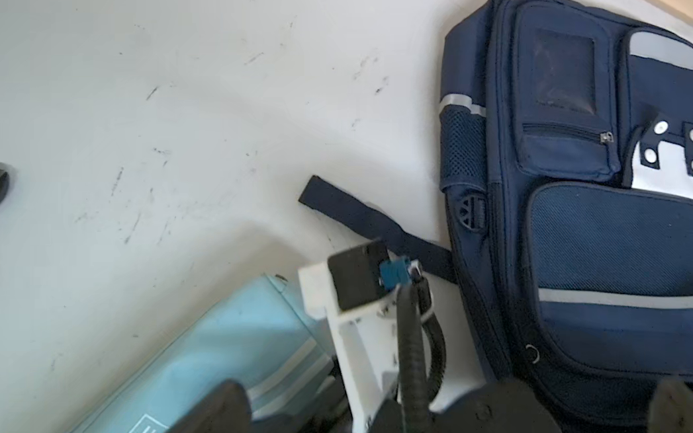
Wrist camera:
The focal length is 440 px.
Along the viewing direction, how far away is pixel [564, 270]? about 34.9 cm
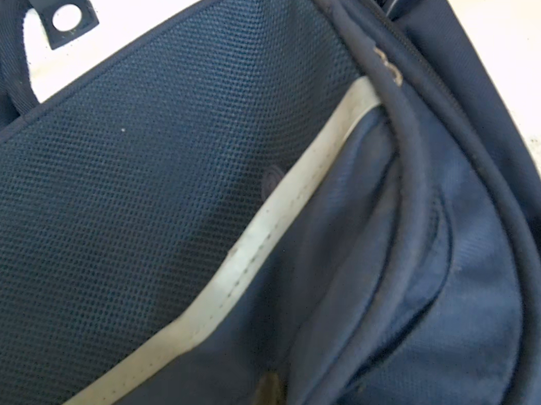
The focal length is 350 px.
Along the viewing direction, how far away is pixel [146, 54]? about 13.0 cm
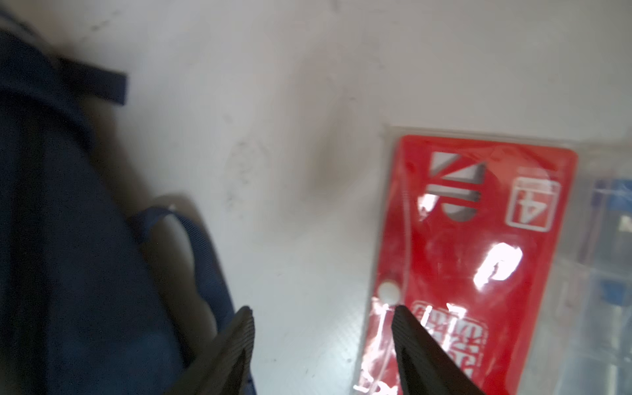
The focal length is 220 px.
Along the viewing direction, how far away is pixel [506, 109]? about 11.3 cm
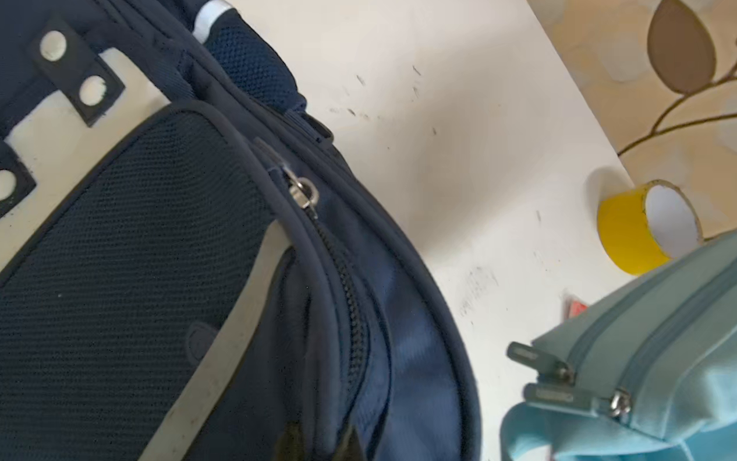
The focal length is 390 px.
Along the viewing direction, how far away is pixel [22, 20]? about 19.6 cm
